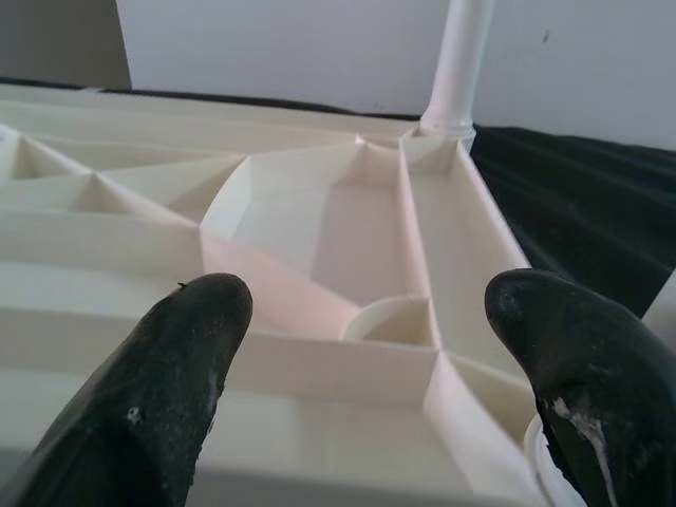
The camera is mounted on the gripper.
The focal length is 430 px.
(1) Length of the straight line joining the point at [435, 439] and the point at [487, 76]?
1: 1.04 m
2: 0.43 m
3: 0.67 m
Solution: 2
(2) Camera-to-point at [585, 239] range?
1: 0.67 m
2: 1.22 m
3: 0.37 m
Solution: 3
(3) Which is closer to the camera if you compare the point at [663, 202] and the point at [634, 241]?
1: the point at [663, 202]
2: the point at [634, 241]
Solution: 2
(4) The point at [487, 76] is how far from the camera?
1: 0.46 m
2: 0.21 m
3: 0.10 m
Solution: 1
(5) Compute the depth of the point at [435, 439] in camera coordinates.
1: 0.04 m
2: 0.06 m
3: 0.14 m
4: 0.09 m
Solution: 3
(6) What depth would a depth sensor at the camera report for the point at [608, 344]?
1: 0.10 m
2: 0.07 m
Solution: 2
